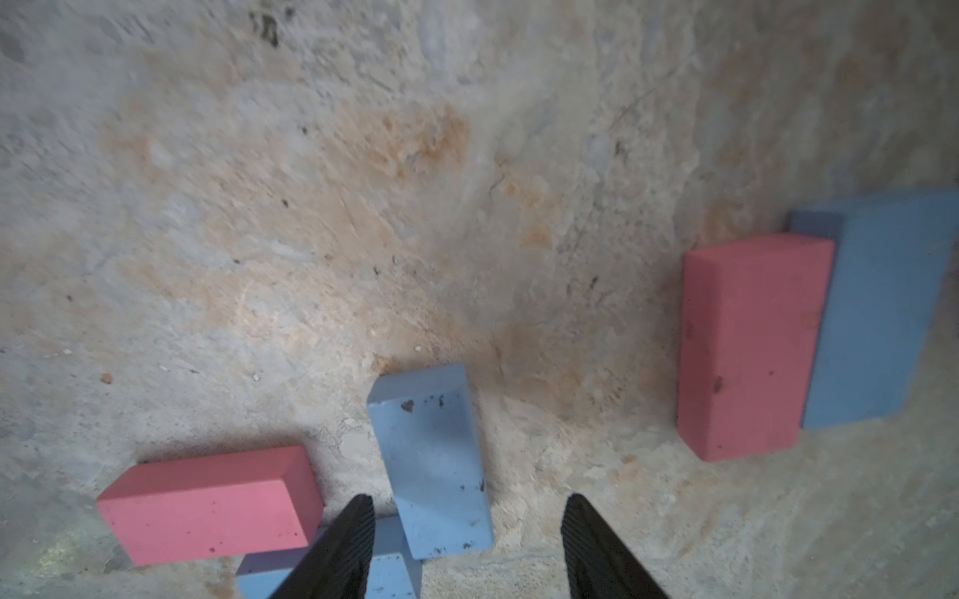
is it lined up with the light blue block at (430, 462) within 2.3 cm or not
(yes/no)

Yes

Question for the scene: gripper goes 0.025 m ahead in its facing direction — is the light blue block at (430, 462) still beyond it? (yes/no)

No

